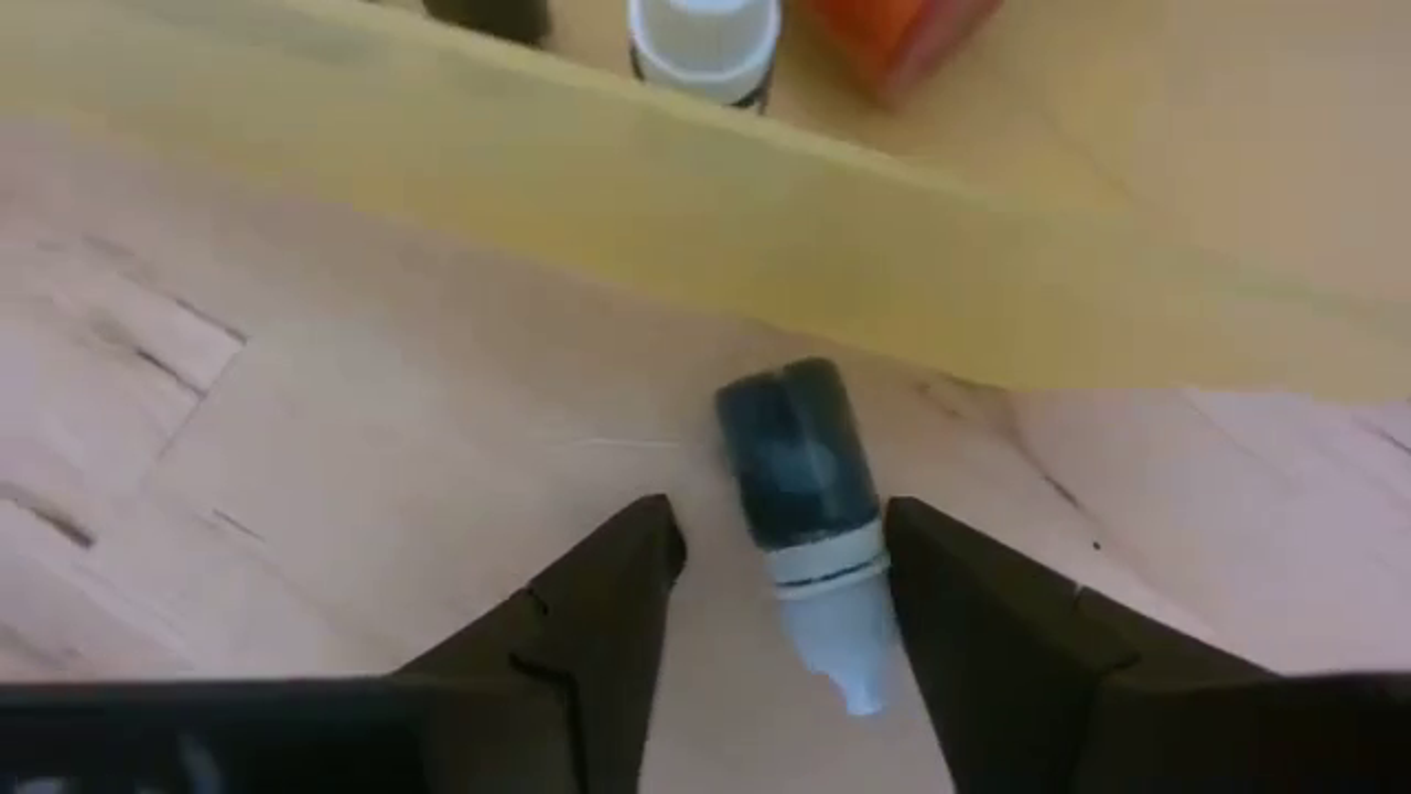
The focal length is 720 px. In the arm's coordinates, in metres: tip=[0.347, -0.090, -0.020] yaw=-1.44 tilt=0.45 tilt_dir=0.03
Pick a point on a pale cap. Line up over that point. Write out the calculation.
Pale cap: at (836, 596)
Where the gripper would land: (777, 523)
Offset right in the image ≈ 0.005 m
Offset up in the image ≈ -0.009 m
Image right, in the arm's axes = (cos(yaw), sin(yaw)) = (cos(-1.44), sin(-1.44)) = (0.130, -0.991)
Image up, in the arm's axes = (-sin(yaw), cos(yaw)) = (0.991, 0.130)
Move = offset right × image right + offset up × image up = 0.005 × (0.130, -0.991) + (-0.009) × (0.991, 0.130) = (-0.008, -0.006) m
New position = tip + move = (0.347, -0.090) + (-0.008, -0.006) = (0.339, -0.096) m
Length of the move = √((-0.008)² + (-0.006)²) = 0.010 m
Lined up before the move (within 0.02 m)? 0.010 < 0.02, so yes
